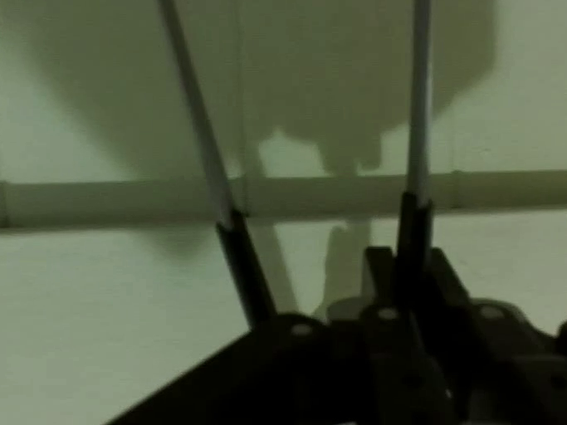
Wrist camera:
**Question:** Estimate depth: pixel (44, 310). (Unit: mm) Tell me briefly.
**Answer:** Around 194 mm.

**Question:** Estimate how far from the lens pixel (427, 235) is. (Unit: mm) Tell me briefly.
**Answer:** It's about 164 mm away.

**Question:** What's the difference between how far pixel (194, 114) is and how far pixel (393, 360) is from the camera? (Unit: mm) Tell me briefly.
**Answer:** Estimated 115 mm.

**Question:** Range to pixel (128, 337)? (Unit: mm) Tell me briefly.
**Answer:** Roughly 199 mm from the viewpoint.

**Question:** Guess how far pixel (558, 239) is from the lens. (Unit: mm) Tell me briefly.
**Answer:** 226 mm from the camera.

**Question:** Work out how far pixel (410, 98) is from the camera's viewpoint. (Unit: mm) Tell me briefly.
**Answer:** I'd say 211 mm.

